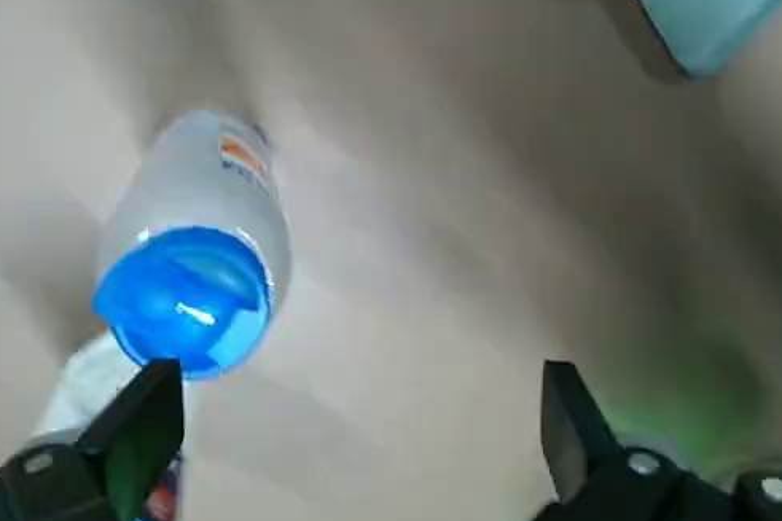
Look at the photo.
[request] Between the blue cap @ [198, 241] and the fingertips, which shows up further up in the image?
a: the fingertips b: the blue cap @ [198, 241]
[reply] b
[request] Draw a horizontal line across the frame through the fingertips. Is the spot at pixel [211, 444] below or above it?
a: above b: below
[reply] b
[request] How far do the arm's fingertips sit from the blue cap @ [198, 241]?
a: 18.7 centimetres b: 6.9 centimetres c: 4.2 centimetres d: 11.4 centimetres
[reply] d
